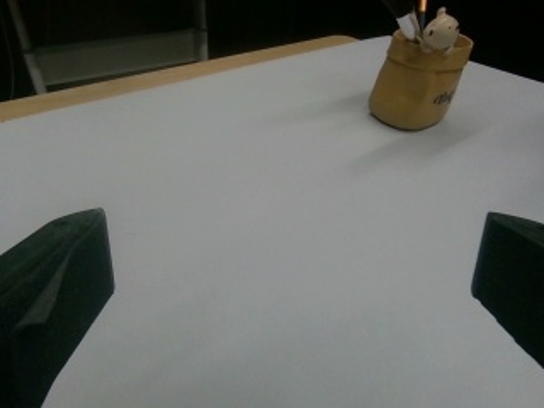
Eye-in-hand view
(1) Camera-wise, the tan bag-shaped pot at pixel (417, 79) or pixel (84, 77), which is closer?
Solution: tan bag-shaped pot at pixel (417, 79)
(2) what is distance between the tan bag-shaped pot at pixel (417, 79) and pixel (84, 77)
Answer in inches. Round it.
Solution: 62
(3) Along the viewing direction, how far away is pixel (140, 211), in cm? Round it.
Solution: 25
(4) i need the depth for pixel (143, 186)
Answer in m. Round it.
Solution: 0.27
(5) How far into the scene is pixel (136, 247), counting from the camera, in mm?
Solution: 224
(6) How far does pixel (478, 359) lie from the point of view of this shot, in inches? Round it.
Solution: 7
